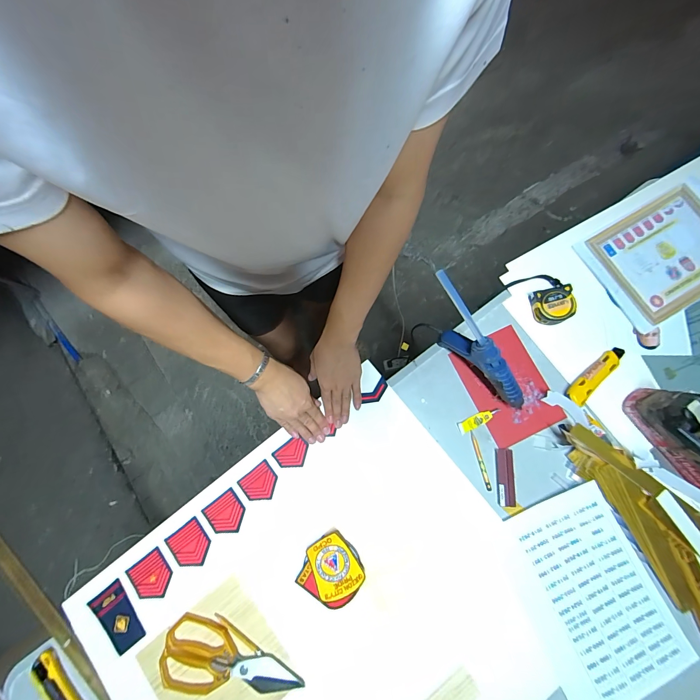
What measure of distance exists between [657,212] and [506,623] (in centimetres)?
81.9

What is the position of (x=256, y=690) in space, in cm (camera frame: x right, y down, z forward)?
(-14.6, 53.1, 50.9)

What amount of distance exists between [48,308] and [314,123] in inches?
68.05

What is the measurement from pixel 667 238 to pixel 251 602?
41.12 inches

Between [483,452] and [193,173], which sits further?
[483,452]

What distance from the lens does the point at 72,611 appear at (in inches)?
21.05

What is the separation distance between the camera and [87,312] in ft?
4.642

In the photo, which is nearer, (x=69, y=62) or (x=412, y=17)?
(x=69, y=62)

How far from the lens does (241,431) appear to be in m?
1.299

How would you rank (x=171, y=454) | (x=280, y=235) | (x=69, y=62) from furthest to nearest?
(x=171, y=454) > (x=280, y=235) > (x=69, y=62)

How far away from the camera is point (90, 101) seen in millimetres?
177

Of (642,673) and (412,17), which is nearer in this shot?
(412,17)

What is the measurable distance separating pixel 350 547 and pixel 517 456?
1.083 ft

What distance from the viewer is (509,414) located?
1.962ft

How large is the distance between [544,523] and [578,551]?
0.065 meters

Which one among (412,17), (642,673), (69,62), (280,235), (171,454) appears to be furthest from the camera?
(171,454)

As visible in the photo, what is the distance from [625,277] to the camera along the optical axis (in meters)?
0.619

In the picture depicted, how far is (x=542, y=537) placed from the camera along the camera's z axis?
55.2 cm

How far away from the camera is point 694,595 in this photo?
1.717 ft

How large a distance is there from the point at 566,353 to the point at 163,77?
28.53 inches

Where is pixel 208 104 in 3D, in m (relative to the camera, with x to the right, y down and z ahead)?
(-0.084, -0.146, 0.194)

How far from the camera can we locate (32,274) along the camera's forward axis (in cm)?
140.2

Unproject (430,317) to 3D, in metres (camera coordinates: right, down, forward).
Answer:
(0.333, -0.136, 1.345)
